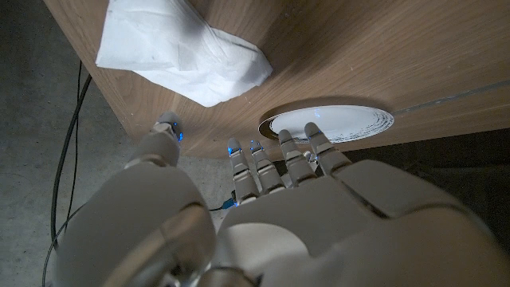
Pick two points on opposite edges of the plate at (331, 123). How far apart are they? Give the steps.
Actual size ≈ 25.7 cm
Opposite edges: (260, 124), (392, 124)
Size in pixels = 392 - 260 = 132 px
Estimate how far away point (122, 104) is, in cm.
36.0
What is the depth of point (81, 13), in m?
0.16
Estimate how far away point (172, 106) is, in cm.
34.3
